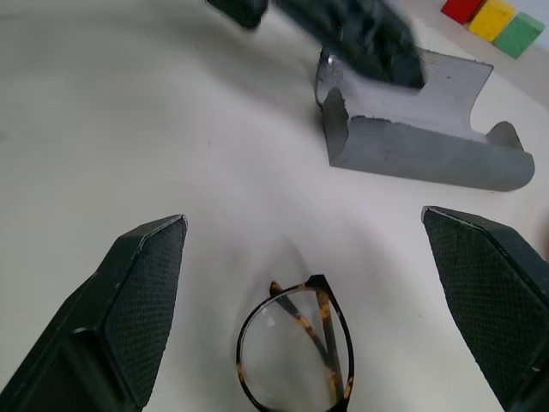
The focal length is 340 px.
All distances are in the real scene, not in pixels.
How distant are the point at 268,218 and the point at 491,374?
0.409ft

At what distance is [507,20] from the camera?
1.519 feet

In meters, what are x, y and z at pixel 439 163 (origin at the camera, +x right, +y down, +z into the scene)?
(0.112, -0.028, 0.225)

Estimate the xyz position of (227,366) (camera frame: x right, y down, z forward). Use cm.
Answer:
(-1.7, 6.4, 13.6)

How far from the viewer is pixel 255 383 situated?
13.5 centimetres

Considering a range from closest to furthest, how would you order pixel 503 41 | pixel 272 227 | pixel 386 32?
pixel 386 32
pixel 272 227
pixel 503 41

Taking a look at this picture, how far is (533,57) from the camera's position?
51.5cm

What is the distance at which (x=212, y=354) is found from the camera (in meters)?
0.136

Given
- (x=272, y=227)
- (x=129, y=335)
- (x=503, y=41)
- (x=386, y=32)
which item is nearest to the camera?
(x=129, y=335)

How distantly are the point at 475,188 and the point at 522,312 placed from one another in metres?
0.224

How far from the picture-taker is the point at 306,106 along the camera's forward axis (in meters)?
0.255

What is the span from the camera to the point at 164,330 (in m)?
0.081

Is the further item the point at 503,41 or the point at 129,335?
the point at 503,41

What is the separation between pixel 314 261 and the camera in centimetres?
17.4

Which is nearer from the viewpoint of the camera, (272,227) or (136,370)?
(136,370)

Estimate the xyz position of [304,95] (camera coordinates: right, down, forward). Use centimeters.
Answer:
(2.5, -8.5, 26.1)

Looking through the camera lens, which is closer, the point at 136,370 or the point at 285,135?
the point at 136,370

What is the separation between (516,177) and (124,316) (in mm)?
276

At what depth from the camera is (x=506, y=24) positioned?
469 mm

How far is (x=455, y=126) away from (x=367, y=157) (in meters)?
0.137

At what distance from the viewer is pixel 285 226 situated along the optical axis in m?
0.182

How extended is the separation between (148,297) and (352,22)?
0.420 ft
